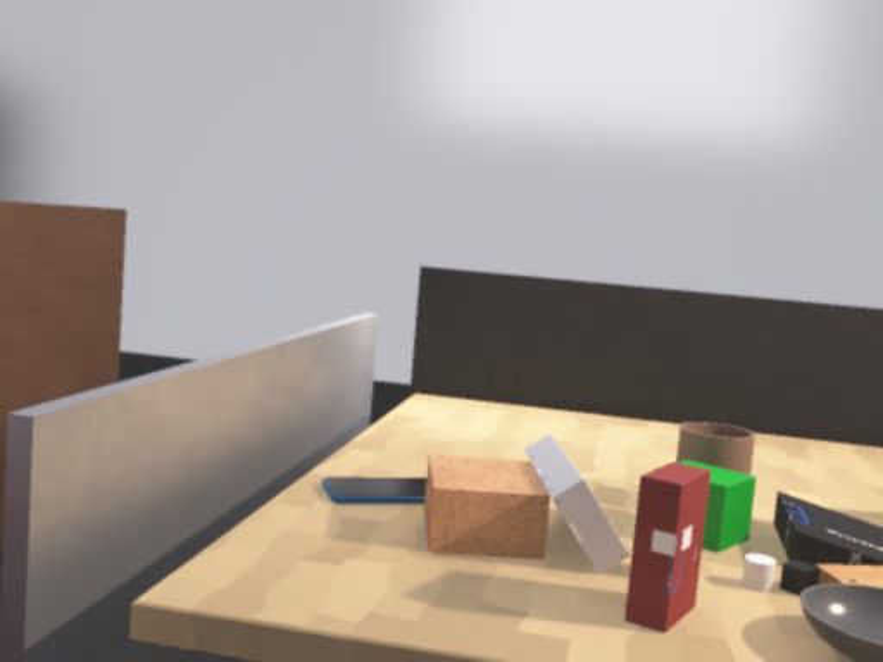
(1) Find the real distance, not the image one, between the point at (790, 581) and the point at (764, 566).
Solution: 1.1 in
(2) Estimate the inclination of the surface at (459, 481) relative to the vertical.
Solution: 89°
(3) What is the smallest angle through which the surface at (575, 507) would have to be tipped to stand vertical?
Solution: 0°
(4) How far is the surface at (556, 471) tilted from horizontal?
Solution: 36°
